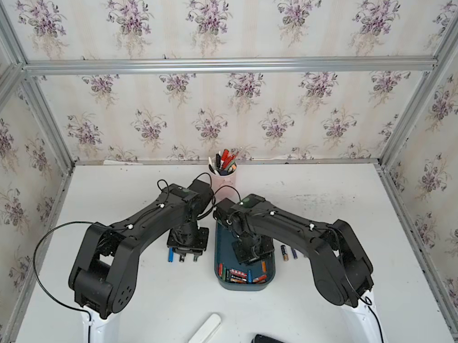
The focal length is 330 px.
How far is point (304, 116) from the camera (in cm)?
114.0
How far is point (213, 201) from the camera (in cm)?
83.5
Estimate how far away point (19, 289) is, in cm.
96.2
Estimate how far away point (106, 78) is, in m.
1.016
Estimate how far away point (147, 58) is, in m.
0.974
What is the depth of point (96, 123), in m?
1.134
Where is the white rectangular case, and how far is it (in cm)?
(197, 341), 79.6 cm
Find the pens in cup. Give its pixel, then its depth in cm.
(224, 164), 109.1 cm
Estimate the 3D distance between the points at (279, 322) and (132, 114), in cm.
78.9
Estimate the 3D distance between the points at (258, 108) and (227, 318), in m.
0.666
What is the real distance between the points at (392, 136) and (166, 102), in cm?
80.5
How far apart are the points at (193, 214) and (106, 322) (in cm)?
27.5
